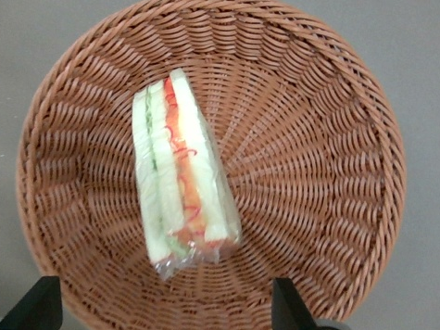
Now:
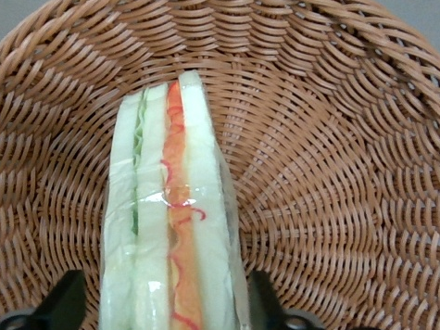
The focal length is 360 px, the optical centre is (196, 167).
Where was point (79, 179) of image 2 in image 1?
[111, 158]
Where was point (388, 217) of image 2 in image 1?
[334, 150]
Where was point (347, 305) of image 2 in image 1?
[318, 220]
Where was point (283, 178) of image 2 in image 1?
[253, 133]
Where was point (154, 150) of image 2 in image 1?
[160, 121]
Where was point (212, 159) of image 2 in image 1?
[197, 120]
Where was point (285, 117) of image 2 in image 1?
[248, 90]
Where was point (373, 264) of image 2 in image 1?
[331, 187]
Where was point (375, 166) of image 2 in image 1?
[319, 115]
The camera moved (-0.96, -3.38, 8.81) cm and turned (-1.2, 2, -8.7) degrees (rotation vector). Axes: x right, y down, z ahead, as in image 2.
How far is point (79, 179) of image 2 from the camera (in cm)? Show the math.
Match in image 1: (111, 158)
Lens distortion: small
Without the rotation = (111, 158) rotated by (1.2, -2, 8.7) degrees = (101, 137)
Parallax in y = 137 - 179 = -42 px
Pixels from centre = 137 - 167 = -30 px
Depth = (focal length * move down - pixels from centre * move ahead) / parallax = (360 * (-3.38) - (-30) * 8.81) / (-42) = (-1216.8 - (-264.3)) / (-42) = -952.5 / (-42) = 22.7 cm
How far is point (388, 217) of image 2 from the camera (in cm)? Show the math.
Match in image 1: (334, 150)
Lens distortion: small
Without the rotation = (334, 150) rotated by (1.2, -2, 8.7) degrees = (321, 163)
Parallax in x = 321 - 388 = -67 px
Pixels from centre = 321 - 196 = 125 px
Depth = (focal length * move right - pixels from centre * move ahead) / parallax = (360 * (-0.96) - 125 * 8.81) / (-67) = (-345.6 - 1101.25) / (-67) = -1446.85 / (-67) = 21.6 cm
